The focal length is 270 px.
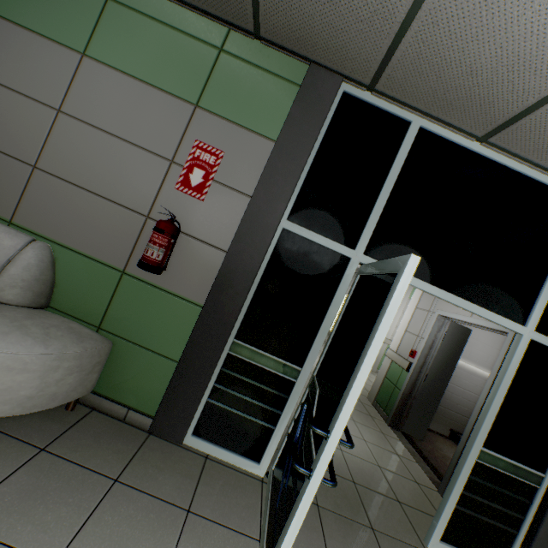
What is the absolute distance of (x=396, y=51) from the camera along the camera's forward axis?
71.9 inches

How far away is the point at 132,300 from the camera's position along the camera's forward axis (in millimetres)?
2268

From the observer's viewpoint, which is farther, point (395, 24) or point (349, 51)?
point (349, 51)

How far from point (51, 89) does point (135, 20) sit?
0.88 meters

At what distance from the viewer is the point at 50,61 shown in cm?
223

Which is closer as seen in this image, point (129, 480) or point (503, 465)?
point (129, 480)

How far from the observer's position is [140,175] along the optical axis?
2.25 meters

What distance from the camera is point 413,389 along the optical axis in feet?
15.3

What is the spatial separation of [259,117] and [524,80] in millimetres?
1742

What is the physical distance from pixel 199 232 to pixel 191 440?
5.71 feet

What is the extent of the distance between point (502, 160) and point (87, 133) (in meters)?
3.45

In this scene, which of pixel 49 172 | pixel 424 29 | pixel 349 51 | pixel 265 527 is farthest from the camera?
pixel 49 172

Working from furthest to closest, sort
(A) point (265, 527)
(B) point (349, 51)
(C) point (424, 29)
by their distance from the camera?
(B) point (349, 51)
(A) point (265, 527)
(C) point (424, 29)

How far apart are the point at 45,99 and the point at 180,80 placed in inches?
43.5

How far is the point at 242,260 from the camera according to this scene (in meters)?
2.25

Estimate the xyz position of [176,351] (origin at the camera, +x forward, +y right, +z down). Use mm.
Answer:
(2279, -808, 645)

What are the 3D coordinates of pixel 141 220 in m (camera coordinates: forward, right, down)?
(2.26, -1.09, -0.44)

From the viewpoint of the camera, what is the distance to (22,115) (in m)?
2.23

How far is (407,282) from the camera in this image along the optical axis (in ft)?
4.48

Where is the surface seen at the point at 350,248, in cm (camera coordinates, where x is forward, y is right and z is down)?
(232, 65, -21)

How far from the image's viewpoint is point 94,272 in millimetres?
2260

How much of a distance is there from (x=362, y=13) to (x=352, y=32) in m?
0.14

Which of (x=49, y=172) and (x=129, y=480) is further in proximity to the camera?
(x=49, y=172)
